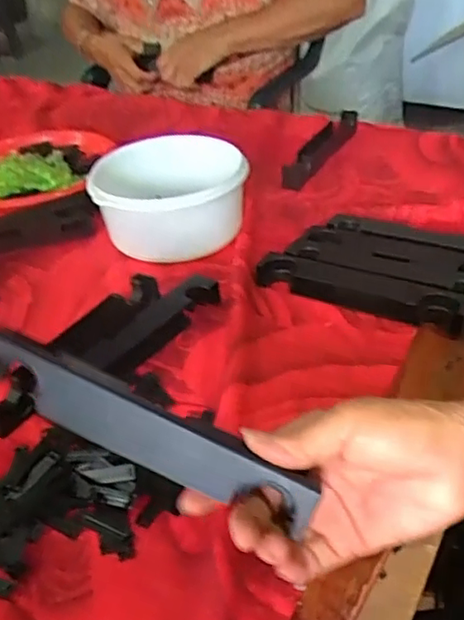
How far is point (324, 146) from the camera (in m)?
0.778
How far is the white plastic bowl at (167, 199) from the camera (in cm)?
65.1
